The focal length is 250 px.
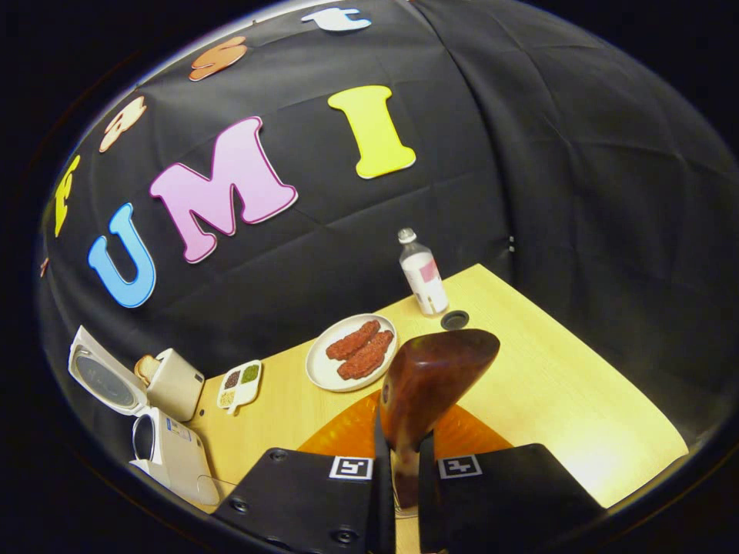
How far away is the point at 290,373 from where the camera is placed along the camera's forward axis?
517 mm

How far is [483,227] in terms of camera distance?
2.458 ft

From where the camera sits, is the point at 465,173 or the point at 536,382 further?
the point at 465,173

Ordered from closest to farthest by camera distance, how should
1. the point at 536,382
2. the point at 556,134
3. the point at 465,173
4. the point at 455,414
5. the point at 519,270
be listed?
the point at 455,414 < the point at 536,382 < the point at 556,134 < the point at 465,173 < the point at 519,270

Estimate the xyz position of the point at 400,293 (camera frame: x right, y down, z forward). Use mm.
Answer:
(96, 58, 761)

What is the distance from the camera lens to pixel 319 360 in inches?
19.91

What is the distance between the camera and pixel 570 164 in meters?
0.418

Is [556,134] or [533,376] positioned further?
[556,134]

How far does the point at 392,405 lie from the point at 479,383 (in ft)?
1.014

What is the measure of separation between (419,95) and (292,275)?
2.283ft

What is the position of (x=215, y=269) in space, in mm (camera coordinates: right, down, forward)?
(-427, -25, 587)

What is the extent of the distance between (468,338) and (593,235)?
2.270 ft

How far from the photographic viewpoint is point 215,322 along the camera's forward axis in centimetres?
64.2

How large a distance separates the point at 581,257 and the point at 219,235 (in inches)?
39.49

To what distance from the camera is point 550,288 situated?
695 mm

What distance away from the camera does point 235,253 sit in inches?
23.13

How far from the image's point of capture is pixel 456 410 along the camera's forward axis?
10.3 centimetres

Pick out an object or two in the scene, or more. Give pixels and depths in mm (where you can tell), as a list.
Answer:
- spoon (431, 377): 68 mm
- bottle (423, 273): 445 mm
- white boxy appliance (173, 381)
- cooker (165, 454)
